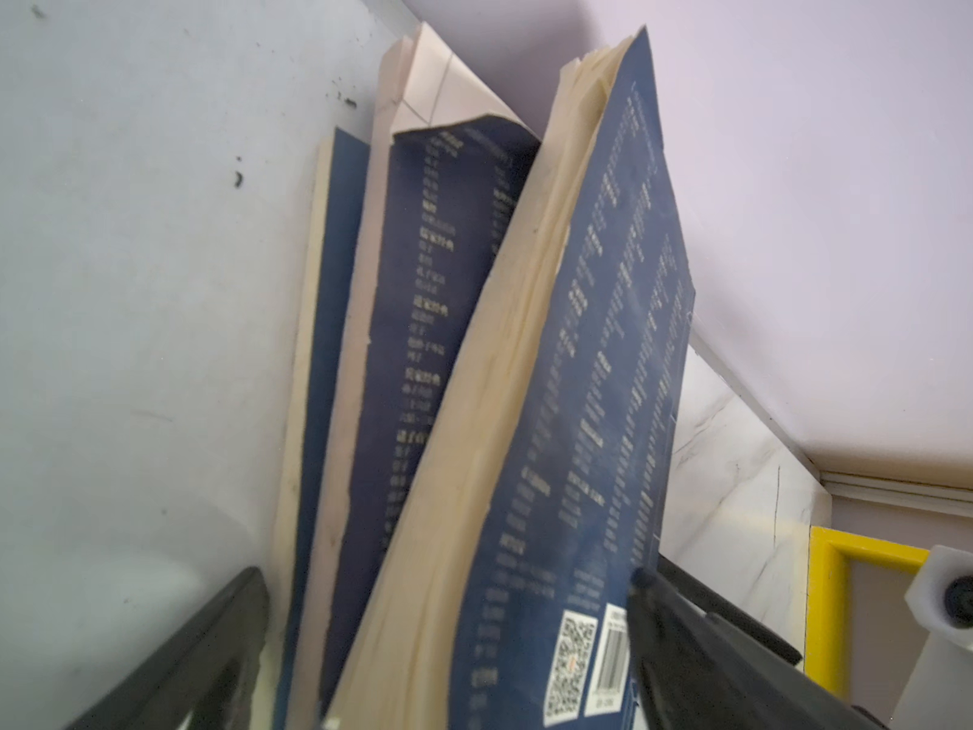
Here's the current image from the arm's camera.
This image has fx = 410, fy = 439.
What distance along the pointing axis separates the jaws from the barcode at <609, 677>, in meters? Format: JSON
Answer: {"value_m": 0.015}
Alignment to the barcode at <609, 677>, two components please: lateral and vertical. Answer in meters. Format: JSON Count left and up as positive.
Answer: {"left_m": -0.053, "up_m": -0.060}
